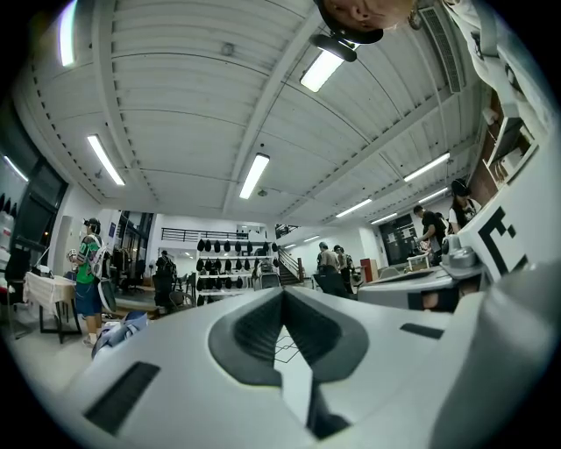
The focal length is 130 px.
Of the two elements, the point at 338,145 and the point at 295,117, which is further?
the point at 338,145

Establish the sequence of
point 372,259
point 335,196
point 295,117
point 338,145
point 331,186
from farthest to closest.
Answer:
point 372,259
point 335,196
point 331,186
point 338,145
point 295,117

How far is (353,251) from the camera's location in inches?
184.79

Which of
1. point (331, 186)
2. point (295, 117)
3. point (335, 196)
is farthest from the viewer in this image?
point (335, 196)

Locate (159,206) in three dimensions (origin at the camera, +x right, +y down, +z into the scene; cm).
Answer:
(-325.5, -46.7, 279.4)

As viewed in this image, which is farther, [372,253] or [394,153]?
[372,253]

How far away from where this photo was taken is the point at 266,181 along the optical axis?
108.60 inches

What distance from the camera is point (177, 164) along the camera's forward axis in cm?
186.8

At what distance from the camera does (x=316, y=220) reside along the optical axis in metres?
5.03

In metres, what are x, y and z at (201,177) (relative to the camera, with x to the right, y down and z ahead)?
(-1.561, -0.900, 2.262)

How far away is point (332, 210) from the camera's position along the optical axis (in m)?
4.42

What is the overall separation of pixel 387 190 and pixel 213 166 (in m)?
4.43

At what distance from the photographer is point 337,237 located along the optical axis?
5159mm

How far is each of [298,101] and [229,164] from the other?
1.50 meters

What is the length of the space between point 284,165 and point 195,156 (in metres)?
1.56

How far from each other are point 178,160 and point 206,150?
0.60 metres

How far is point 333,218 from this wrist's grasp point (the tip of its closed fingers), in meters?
5.11

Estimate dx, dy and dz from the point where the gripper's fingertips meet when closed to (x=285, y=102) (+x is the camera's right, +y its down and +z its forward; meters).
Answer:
(0.034, -1.519, 1.151)

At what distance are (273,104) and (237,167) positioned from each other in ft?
3.57

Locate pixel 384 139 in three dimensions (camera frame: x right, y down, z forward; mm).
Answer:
(1702, -1400, 1654)

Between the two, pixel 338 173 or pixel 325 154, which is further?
pixel 338 173

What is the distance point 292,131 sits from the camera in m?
1.68

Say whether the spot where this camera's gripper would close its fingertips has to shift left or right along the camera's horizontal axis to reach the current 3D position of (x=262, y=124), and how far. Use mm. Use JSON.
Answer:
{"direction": "left", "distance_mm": 267}

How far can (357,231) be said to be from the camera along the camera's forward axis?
4629 millimetres

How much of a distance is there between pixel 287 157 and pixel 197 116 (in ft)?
4.93

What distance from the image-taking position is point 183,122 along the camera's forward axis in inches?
48.83

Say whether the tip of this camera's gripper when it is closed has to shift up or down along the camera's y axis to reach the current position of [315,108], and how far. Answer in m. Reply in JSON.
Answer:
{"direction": "up", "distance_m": 1.531}
